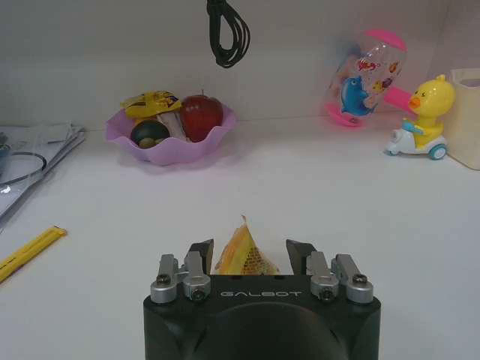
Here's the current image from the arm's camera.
How wide does the hand have to open to take the yellow packet at x=148, y=104 in cm? Return JSON.
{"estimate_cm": 4.2}

What's your best estimate of how long the yellow packet at x=148, y=104 is in cm? Return JSON.
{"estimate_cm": 8.6}

From the pink toy at x=174, y=150, how far is the yellow packet at x=148, y=104 in cm? Return JSON.
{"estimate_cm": 11.5}

How far back from the lens is the pink toy at x=174, y=150 in cm? Return JSON.
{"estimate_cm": 43.2}

